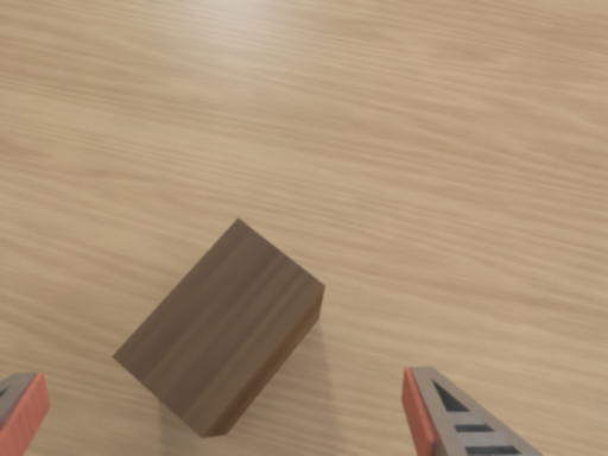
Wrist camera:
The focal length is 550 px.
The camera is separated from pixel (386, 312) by 137 millimetres.
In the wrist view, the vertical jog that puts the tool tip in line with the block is 7 millimetres up.
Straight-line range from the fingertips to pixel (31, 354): 64 millimetres.
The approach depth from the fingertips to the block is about 7 millimetres.
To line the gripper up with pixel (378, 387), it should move 32 millimetres right and 23 millimetres down.
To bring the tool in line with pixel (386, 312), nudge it right.
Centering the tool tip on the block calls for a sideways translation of 1 millimetre left.
